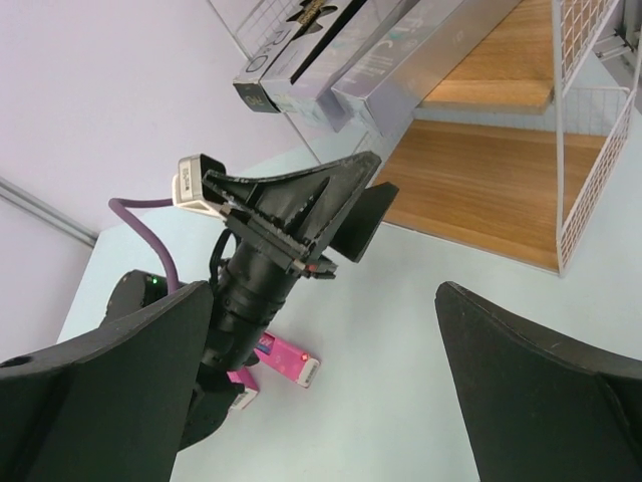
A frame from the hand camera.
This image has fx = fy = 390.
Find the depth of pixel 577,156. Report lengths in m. about 0.470 metres
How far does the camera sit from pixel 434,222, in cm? about 51.7 centimetres
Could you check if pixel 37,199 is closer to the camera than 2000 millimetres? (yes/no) yes
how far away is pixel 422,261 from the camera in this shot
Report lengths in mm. about 511 millimetres
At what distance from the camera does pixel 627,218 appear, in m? about 0.417 metres
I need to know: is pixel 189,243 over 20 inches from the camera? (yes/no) yes
